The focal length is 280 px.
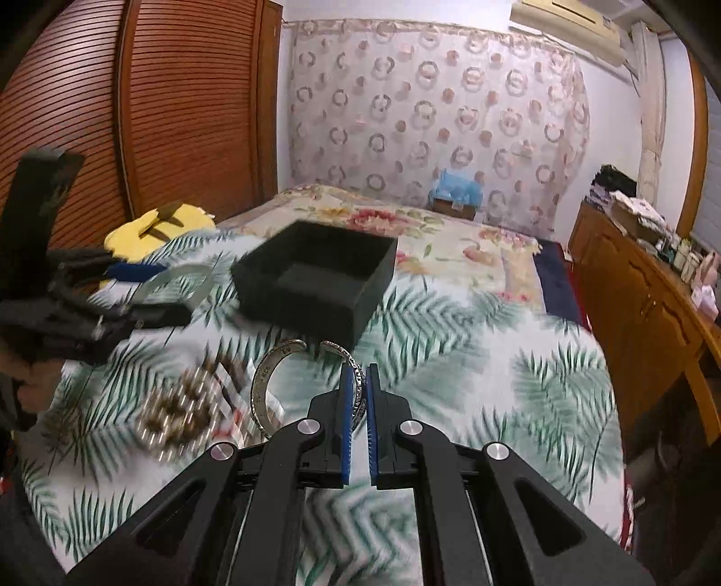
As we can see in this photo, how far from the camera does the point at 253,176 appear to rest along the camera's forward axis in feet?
4.054

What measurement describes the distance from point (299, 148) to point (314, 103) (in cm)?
41.8

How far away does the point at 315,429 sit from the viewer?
74 mm

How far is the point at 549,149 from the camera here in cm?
137.3

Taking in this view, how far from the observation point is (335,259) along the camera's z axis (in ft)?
1.085

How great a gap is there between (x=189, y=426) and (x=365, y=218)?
1167 mm

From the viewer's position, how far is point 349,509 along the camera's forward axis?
0.454 feet

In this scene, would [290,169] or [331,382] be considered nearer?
[331,382]

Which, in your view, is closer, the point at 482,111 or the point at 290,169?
the point at 482,111

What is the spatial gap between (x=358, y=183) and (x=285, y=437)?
2239 mm

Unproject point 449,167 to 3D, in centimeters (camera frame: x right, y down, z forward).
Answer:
(66.1, -100.4, 178.9)

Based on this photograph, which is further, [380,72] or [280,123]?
[280,123]

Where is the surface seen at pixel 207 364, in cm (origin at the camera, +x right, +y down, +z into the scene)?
(-12.3, 4.9, 19.9)

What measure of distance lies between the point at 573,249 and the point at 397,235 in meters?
1.543

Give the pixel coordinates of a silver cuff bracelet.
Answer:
(306, 383)

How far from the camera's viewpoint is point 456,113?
1.524 meters

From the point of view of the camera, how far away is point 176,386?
0.196 meters

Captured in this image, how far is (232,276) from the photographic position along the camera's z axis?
0.241m
